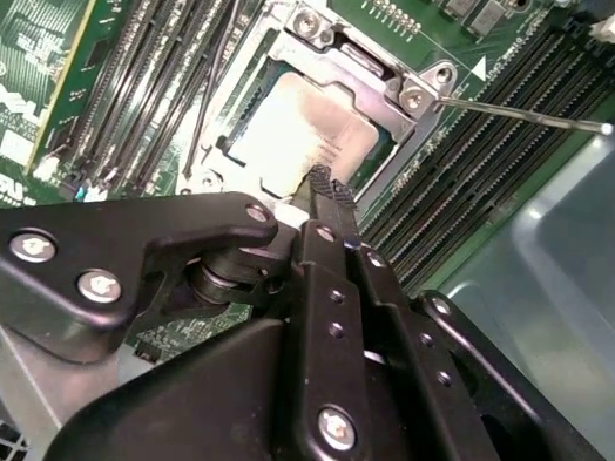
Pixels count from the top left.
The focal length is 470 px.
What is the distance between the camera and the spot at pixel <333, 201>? Approximately 5.9 inches.
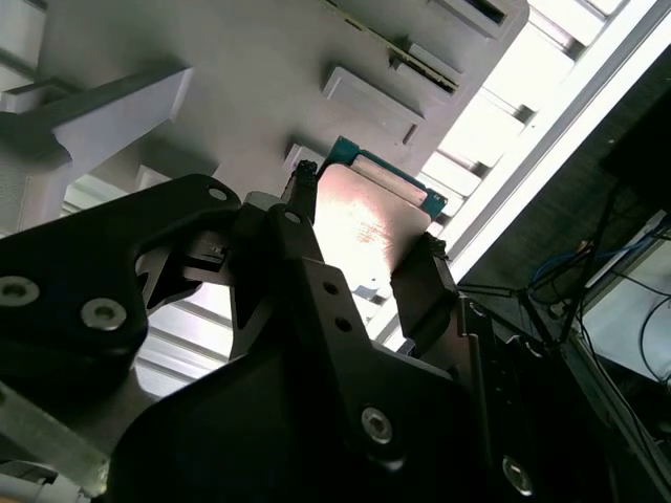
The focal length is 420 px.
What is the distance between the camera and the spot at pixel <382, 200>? Approximately 5.7 inches.
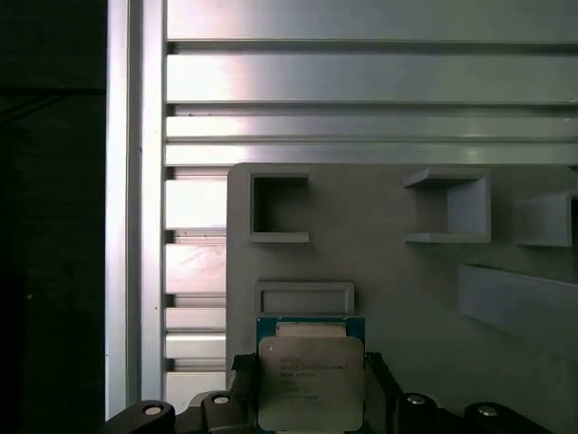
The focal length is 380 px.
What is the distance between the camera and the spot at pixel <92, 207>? Approximately 41.5 inches.
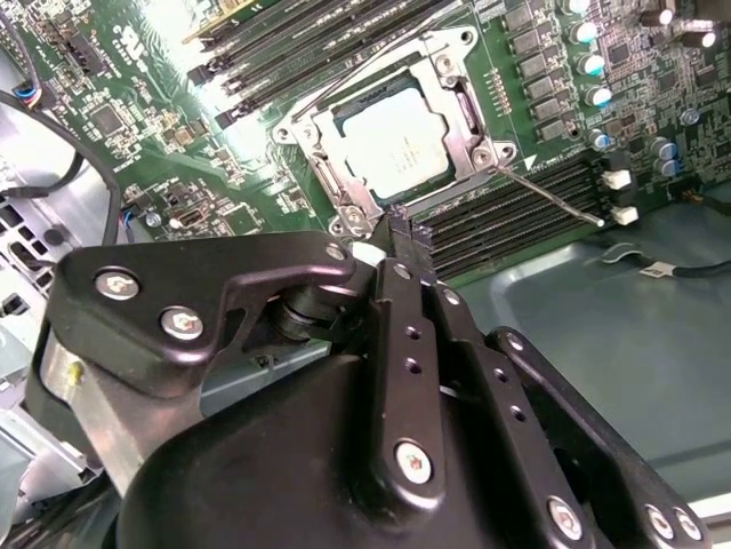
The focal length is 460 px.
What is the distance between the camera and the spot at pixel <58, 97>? Approximately 8.4 inches.
